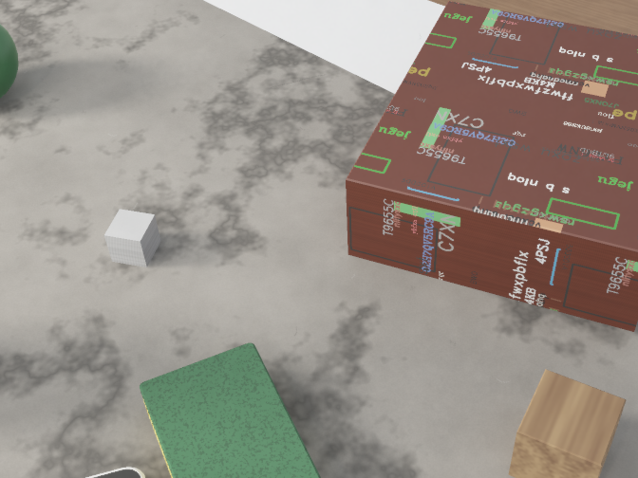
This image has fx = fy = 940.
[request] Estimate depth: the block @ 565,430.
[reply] 0.421 metres.
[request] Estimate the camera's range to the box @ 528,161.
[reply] 0.514 metres.
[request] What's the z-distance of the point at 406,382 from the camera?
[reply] 0.491 metres.
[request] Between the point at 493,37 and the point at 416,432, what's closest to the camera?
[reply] The point at 416,432.
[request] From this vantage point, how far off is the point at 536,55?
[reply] 0.583 metres.
